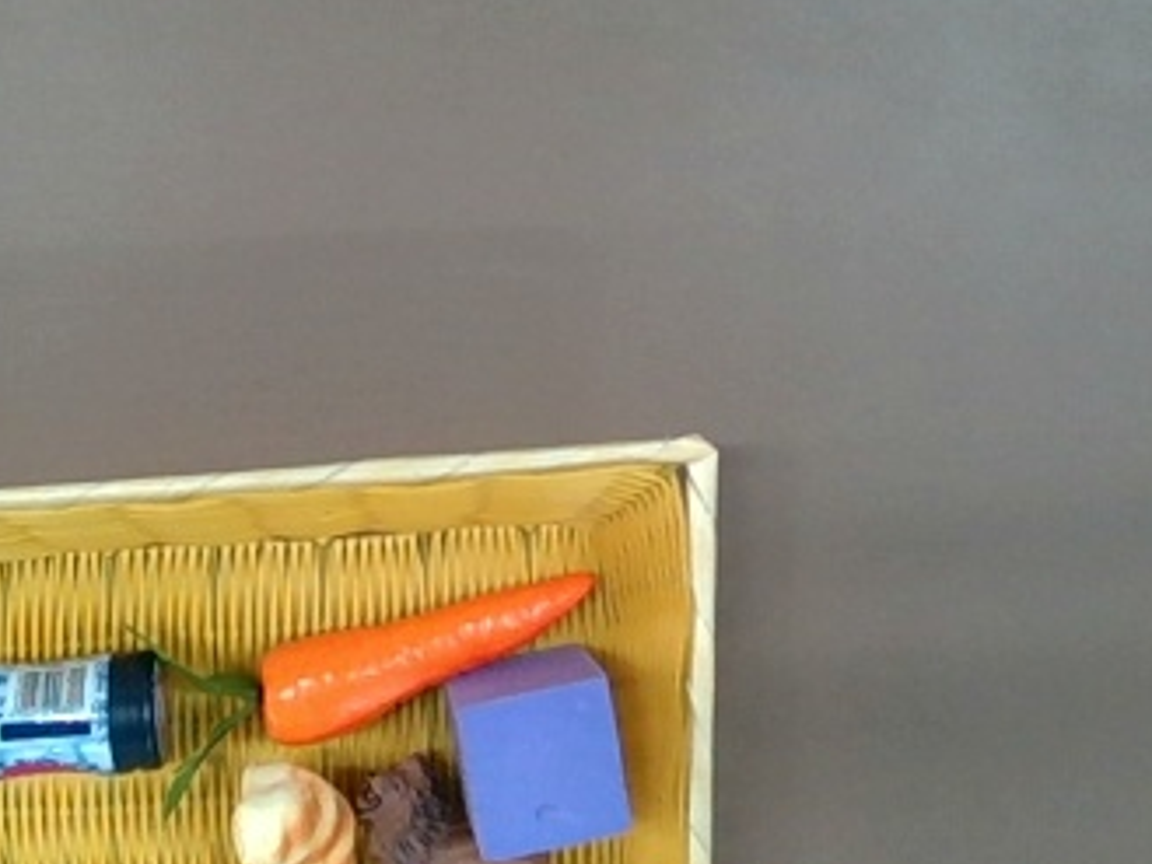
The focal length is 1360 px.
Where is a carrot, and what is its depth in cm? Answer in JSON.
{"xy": [330, 683], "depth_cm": 53.5}
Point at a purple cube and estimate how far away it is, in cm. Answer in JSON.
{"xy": [533, 711], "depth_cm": 51.2}
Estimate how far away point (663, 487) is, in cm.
51.4
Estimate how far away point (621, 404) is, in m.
0.557
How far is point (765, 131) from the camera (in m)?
0.546
